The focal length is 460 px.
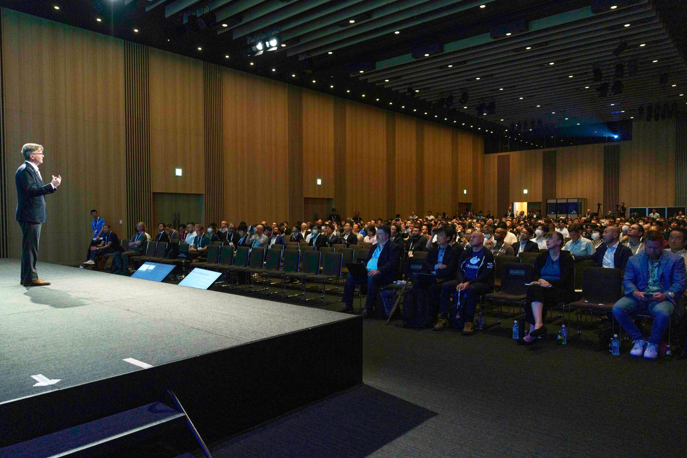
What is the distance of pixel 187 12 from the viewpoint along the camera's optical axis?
10178mm

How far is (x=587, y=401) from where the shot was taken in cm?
332

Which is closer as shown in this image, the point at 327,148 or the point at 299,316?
the point at 299,316

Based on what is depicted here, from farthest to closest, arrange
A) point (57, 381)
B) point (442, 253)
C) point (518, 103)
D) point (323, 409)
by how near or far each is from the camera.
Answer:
1. point (518, 103)
2. point (442, 253)
3. point (323, 409)
4. point (57, 381)

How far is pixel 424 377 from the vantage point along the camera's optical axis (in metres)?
3.85

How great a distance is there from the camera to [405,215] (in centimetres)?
2121

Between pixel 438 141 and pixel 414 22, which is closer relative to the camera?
pixel 414 22

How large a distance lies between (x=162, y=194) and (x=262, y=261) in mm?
6433

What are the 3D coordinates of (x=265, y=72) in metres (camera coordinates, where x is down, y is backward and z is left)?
(-5.10, -14.84, 2.55)

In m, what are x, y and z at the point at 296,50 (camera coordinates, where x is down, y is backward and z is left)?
(-4.92, -12.49, 1.29)

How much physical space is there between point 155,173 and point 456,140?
1650 cm

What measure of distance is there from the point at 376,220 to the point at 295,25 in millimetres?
7173

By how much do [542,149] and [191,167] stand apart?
19.2 m

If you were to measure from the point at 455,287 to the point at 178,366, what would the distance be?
3.97m

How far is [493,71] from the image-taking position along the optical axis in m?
13.5

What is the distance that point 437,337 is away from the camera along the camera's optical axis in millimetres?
5177

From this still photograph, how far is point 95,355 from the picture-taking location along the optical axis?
95.7 inches

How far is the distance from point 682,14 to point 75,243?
15.2 meters

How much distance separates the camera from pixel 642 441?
8.90 ft

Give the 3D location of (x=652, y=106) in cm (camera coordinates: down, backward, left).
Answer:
(-495, -1844, -1250)

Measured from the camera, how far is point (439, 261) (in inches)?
238

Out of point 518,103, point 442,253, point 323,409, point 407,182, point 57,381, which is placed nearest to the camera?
point 57,381

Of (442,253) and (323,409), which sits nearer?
(323,409)
